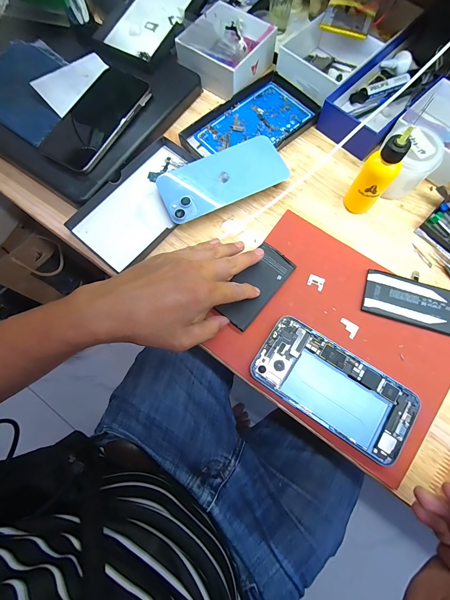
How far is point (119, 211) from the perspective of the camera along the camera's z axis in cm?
35.0

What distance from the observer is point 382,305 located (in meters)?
0.30

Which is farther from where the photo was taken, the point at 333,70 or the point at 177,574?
the point at 333,70

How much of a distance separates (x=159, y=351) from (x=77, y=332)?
0.916 ft

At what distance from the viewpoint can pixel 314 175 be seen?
357 mm

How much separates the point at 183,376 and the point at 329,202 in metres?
0.35

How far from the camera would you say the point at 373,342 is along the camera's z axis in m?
0.29

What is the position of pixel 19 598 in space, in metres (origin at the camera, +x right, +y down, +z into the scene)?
(-0.132, 0.191, 0.174)

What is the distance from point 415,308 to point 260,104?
1.103 feet

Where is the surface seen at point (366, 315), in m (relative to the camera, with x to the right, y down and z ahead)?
(0.156, 0.017, 0.299)

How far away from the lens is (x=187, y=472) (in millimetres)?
394

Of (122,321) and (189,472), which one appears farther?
(189,472)

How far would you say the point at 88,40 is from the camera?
390 millimetres

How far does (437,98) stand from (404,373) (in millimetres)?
362

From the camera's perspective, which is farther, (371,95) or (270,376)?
(371,95)

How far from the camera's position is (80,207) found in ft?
1.10

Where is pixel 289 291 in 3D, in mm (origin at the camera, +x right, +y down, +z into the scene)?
(73, -9, 308)

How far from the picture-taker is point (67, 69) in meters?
0.38

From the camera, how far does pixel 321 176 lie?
35.6 cm

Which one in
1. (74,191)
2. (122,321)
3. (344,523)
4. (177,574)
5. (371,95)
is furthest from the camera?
(344,523)

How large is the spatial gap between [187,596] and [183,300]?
0.29 meters

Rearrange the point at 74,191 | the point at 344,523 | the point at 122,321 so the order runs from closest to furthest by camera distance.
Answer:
1. the point at 122,321
2. the point at 74,191
3. the point at 344,523

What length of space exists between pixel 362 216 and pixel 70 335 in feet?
1.14
